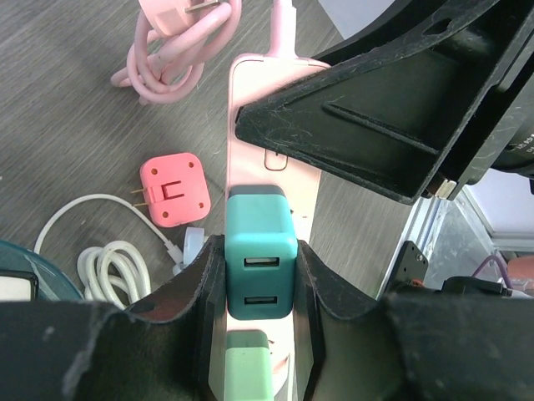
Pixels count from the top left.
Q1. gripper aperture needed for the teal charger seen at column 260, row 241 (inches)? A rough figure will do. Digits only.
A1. 1

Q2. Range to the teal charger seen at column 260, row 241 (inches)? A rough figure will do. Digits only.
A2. 5

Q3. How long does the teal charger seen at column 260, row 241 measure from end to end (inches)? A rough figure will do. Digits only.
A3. 2

